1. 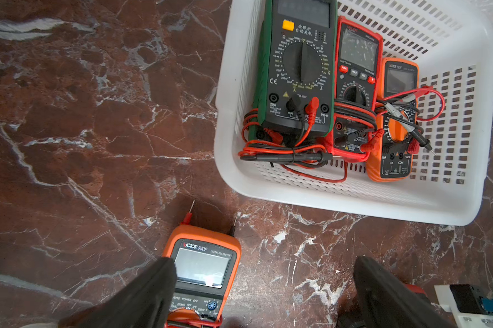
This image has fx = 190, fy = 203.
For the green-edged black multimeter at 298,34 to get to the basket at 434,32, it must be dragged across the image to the right.
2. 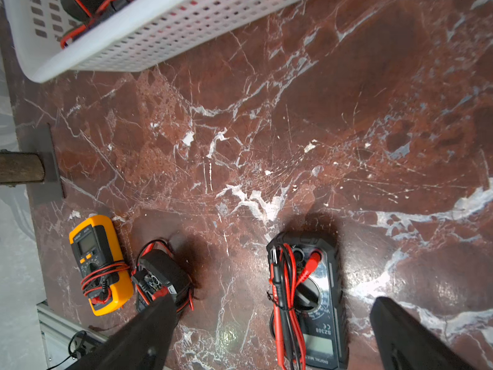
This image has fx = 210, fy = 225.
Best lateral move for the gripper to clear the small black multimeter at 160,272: right.
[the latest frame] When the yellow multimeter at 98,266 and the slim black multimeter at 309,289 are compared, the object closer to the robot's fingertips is the slim black multimeter.
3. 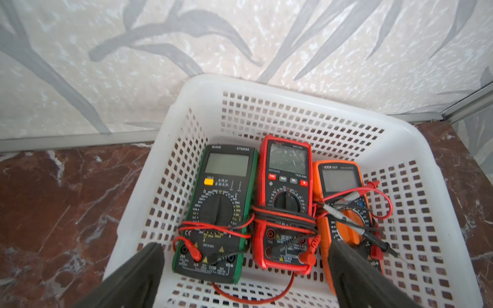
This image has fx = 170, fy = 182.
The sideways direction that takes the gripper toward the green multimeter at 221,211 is left.
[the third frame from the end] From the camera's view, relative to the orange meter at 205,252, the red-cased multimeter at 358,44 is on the right.
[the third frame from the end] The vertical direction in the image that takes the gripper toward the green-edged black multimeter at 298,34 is up.
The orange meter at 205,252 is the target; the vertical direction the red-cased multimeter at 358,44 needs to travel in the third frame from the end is down.
